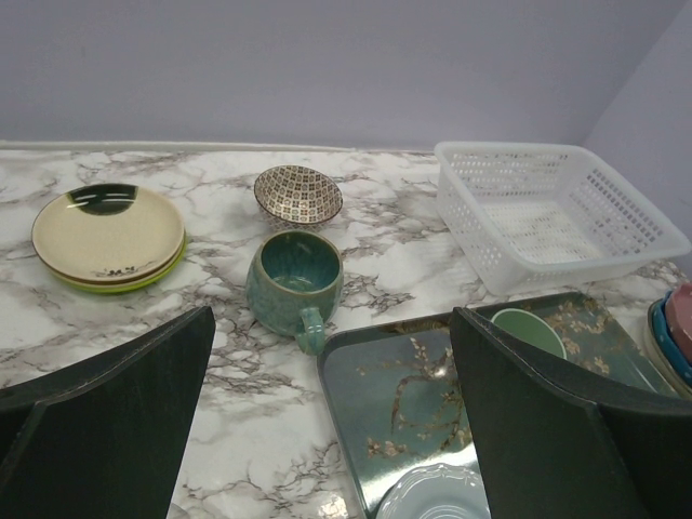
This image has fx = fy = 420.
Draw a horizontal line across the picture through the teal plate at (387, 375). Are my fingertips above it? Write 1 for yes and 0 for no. 1
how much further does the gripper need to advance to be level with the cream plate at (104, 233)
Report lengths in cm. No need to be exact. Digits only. 26
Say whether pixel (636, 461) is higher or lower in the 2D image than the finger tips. lower
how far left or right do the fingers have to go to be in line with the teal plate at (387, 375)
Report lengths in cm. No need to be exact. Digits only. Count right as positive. +5
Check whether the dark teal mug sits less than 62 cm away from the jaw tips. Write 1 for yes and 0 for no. 1
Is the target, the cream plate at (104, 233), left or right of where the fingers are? left
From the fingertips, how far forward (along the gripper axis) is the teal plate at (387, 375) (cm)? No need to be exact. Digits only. 12
